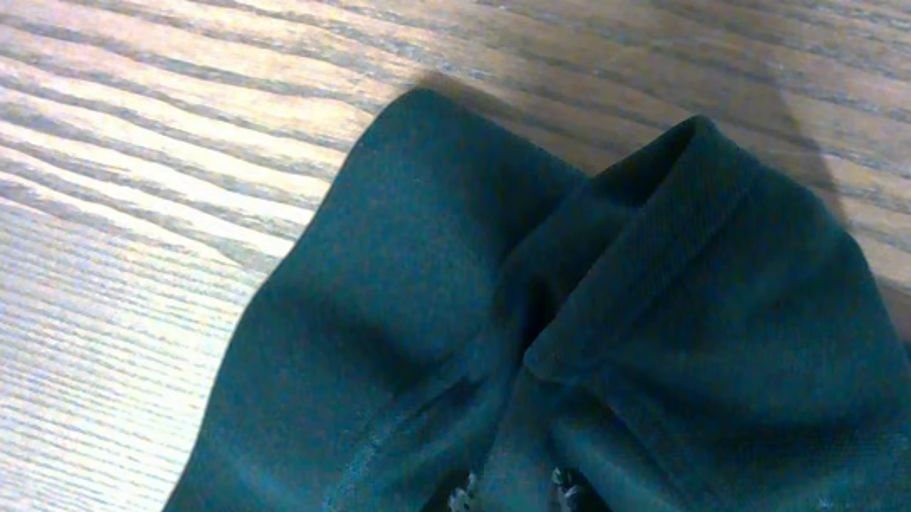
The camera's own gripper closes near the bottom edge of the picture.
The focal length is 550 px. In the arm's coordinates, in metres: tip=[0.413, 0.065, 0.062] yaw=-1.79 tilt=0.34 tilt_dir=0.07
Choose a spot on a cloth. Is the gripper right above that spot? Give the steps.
Cloth: pixel (523, 318)
Spot straight below the gripper: (530, 405)
Gap right in the picture ~ -0.003 m
Gap up in the picture ~ 0.022 m
Picture right, in the arm's axes = (cos(yaw), sin(yaw)) = (cos(-1.79), sin(-1.79)) = (-0.217, -0.976)
Picture up, in the arm's axes = (-sin(yaw), cos(yaw)) = (0.976, -0.217)
Move = gap right * picture right + gap up * picture up = -0.003 * (-0.217, -0.976) + 0.022 * (0.976, -0.217) = (0.022, -0.002) m
New position = tip + move = (0.413, 0.065) + (0.022, -0.002) = (0.435, 0.063) m
Distance to move = sqrt(0.022**2 + (-0.002)**2) = 0.022 m
Lined up (within 0.02 m)? 0.022 >= 0.02, so no
